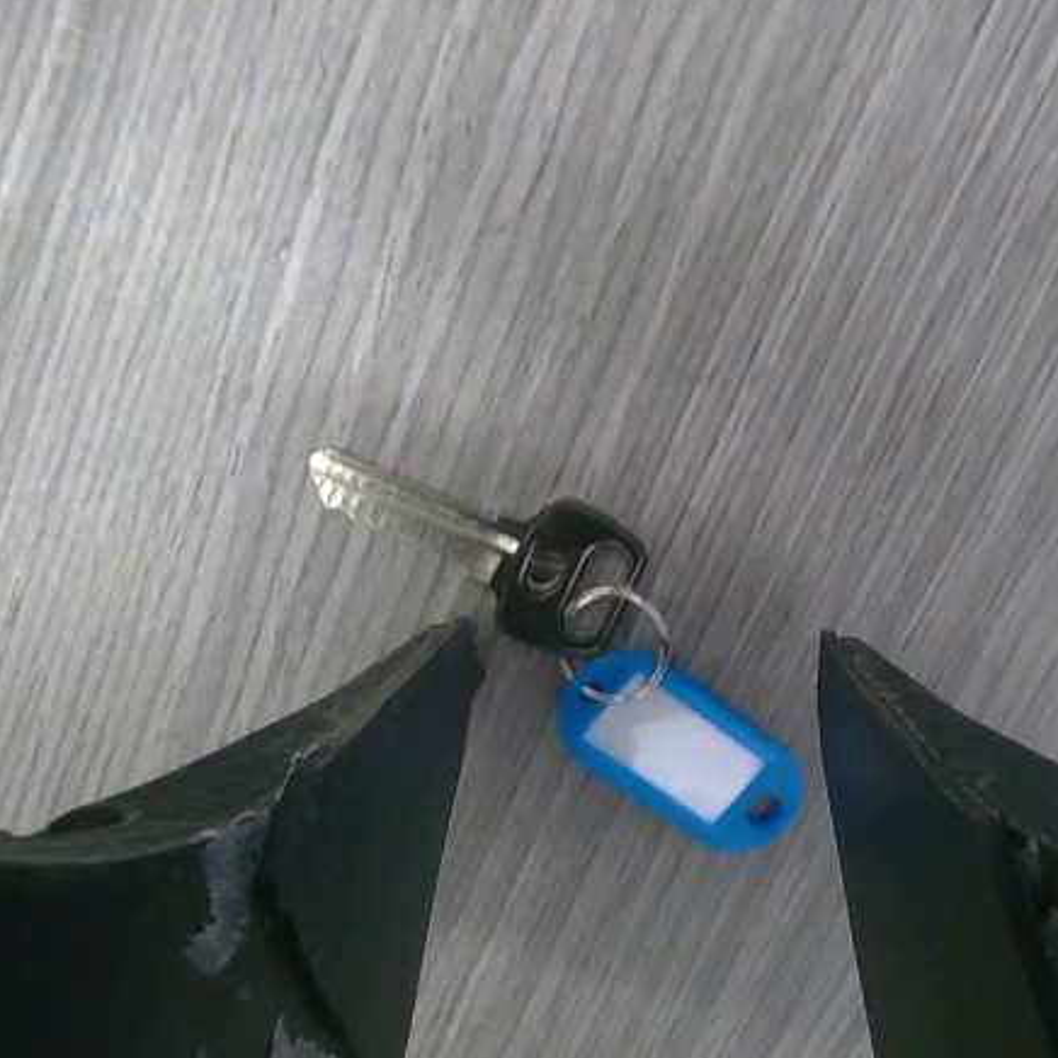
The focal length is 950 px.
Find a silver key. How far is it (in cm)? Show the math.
Pixel: (379, 498)
Edge pixels: (309, 464), (507, 558)
Apparent size = sqrt((507 - 309)**2 + (558 - 464)**2) = 219 px
Real size ~ 3.2 cm
Distance from the camera = focal length * real size / apparent size = 950 * 3.2 / 219 = 13.9 cm
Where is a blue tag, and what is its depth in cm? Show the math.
Pixel: (678, 751)
Edge pixels: (575, 680), (789, 823)
Apparent size = sqrt((789 - 575)**2 + (823 - 680)**2) = 257 px
Real size ~ 4.5 cm
Distance from the camera = focal length * real size / apparent size = 950 * 4.5 / 257 = 16.6 cm
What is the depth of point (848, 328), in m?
0.15
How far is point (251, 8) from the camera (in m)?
0.12
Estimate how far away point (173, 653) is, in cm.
14.5
